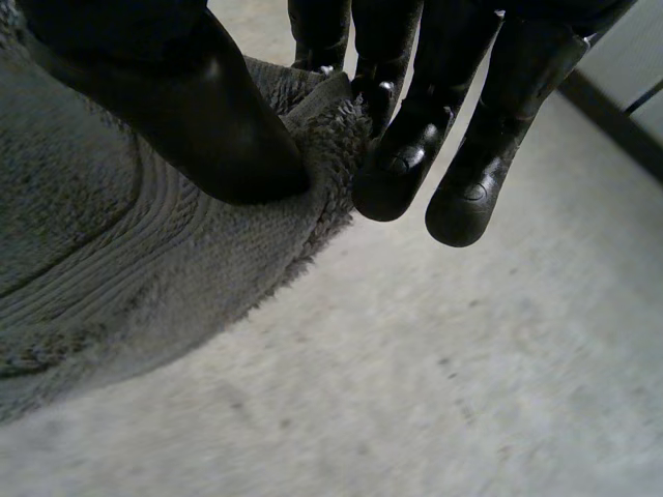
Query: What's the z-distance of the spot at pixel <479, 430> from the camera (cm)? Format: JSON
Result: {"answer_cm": 60.5}
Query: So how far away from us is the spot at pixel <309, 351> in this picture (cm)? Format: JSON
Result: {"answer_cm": 56.2}
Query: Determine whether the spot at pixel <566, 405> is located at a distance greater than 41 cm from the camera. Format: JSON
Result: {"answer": true}
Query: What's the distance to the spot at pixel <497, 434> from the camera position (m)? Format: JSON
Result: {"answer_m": 0.613}
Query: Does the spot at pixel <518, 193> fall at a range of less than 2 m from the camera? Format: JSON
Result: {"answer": true}
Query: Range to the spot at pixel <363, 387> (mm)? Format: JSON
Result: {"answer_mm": 569}
